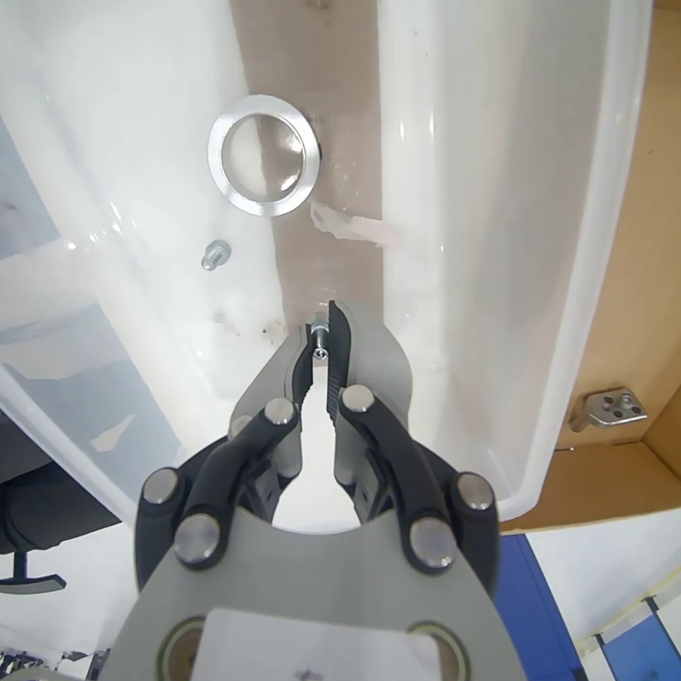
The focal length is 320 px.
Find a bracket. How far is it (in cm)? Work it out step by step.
Pixel: (610, 407)
Opposite edges: (601, 391), (610, 428)
Size in pixels = sqrt((610 - 601)^2 + (428 - 391)^2) = 38 px
Physical size: about 2.8 cm
Depth = focal length * physical size / size in pixels = 320 * 2.8 / 38 = 23.6 cm
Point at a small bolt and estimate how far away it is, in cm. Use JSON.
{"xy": [320, 339], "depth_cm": 12.4}
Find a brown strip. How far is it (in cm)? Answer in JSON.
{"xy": [307, 74], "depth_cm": 13.5}
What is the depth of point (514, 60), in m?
0.133
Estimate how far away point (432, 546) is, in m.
0.056
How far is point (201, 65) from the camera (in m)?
0.131
